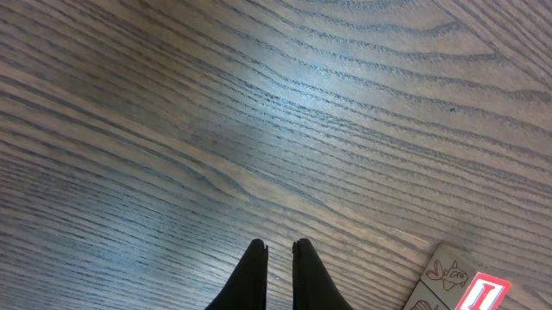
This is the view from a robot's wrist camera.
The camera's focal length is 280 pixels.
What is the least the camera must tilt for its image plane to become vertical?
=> 72°.
